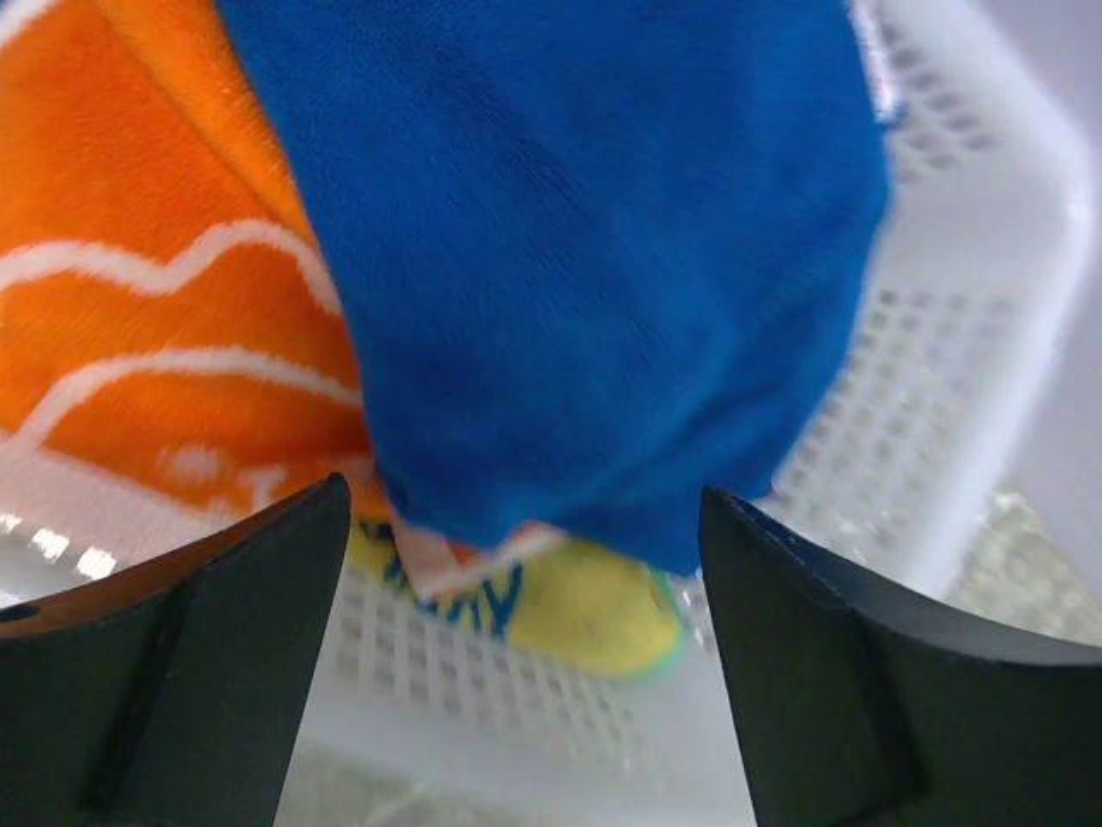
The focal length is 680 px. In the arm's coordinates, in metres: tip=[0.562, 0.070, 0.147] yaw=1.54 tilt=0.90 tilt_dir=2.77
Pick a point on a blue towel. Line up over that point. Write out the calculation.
Blue towel: pixel (594, 214)
Going straight down, the gripper lands at: (491, 483)
Error right in the picture ≈ 0.020 m
Error up in the picture ≈ 0.065 m
Picture right, in the arm's axes = (cos(yaw), sin(yaw)) = (cos(1.54), sin(1.54)) = (0.031, 1.000)
Picture up, in the arm's axes = (-sin(yaw), cos(yaw)) = (-1.000, 0.031)
Move = error right × picture right + error up × picture up = 0.020 × (0.031, 1.000) + 0.065 × (-1.000, 0.031) = (-0.064, 0.022) m
Target = tip + move = (0.562, 0.070) + (-0.064, 0.022) = (0.498, 0.092) m
Length of the move = √((-0.064)² + 0.022²) = 0.068 m
Lined up before the move (within 0.02 m)? 0.068 ≥ 0.02, so no
